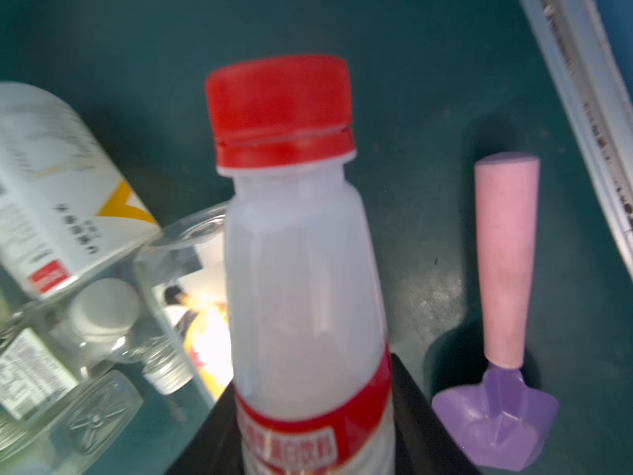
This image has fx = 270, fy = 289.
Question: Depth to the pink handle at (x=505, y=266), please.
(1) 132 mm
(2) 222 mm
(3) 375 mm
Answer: (1)

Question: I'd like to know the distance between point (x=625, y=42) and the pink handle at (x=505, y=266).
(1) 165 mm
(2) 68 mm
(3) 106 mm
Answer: (3)

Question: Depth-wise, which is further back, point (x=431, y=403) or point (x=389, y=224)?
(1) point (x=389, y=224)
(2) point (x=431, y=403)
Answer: (2)

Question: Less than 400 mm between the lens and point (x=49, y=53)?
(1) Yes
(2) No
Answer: (1)

